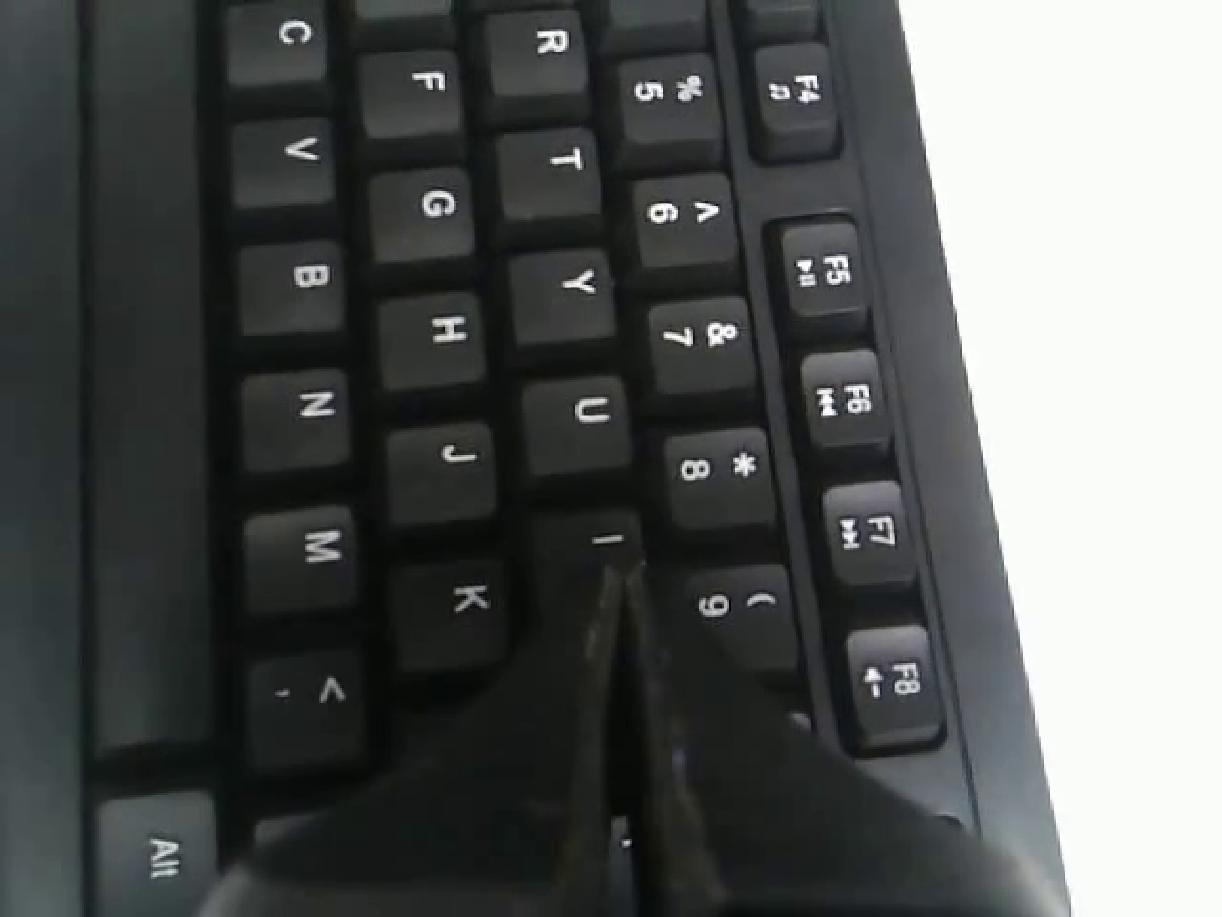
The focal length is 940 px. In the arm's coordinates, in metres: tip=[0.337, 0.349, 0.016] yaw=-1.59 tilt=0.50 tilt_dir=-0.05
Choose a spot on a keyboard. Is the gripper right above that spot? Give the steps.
Keyboard: at (440, 327)
Going straight down, the gripper lands at: (619, 679)
Error right in the picture ≈ -0.026 m
Error up in the picture ≈ 0.048 m
Picture right, in the arm's axes = (cos(yaw), sin(yaw)) = (cos(-1.59), sin(-1.59)) = (-0.019, -1.000)
Picture up, in the arm's axes = (-sin(yaw), cos(yaw)) = (1.000, -0.019)
Move = error right × picture right + error up × picture up = -0.026 × (-0.019, -1.000) + 0.048 × (1.000, -0.019) = (0.048, 0.025) m
Goal = tip + move = (0.337, 0.349) + (0.048, 0.025) = (0.385, 0.374) m
Distance to move = √(0.048² + 0.025²) = 0.054 m
Lined up (within 0.02 m)? 0.054 ≥ 0.02, so no
